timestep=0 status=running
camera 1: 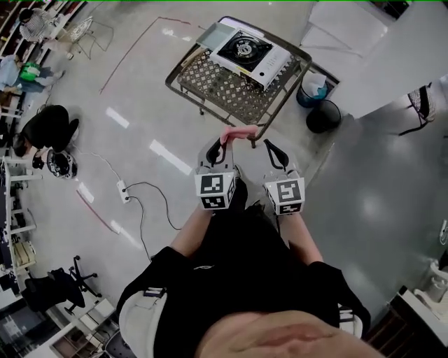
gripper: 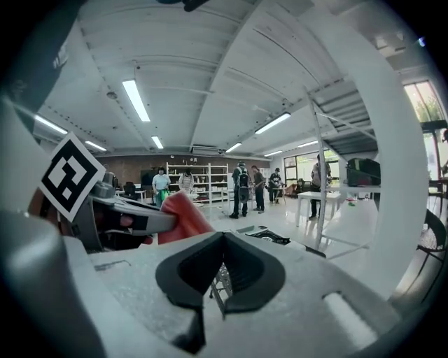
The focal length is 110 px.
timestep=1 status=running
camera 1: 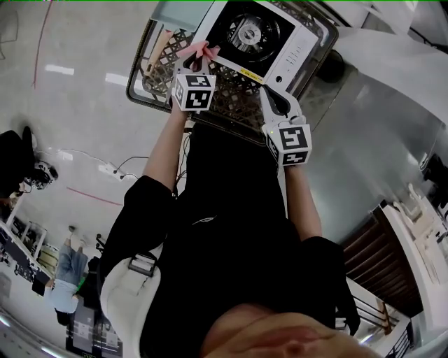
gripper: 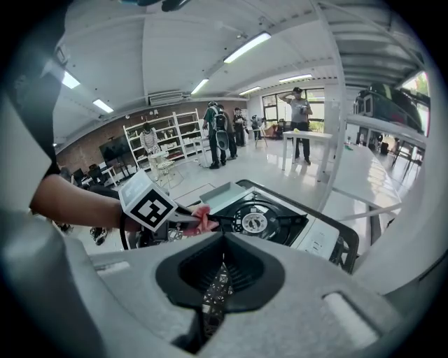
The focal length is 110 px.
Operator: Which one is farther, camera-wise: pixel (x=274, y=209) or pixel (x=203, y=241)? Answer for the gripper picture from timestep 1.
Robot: pixel (x=274, y=209)
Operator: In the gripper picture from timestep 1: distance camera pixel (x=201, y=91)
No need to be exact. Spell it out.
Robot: three hundred seventy-five centimetres
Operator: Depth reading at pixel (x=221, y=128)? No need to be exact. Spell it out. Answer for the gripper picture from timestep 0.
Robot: three hundred thirty-four centimetres
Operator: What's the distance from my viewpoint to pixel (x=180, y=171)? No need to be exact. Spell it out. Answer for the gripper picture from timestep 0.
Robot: four hundred fifty-seven centimetres
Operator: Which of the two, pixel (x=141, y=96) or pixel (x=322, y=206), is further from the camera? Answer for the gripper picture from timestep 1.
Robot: pixel (x=141, y=96)
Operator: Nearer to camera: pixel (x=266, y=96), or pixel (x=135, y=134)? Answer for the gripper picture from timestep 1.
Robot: pixel (x=135, y=134)
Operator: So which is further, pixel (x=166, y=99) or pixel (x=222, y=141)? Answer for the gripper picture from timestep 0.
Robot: pixel (x=222, y=141)
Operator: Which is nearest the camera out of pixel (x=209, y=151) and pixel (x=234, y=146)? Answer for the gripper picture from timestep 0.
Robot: pixel (x=234, y=146)
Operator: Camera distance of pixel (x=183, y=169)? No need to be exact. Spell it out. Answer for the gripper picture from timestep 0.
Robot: four hundred sixty-two centimetres
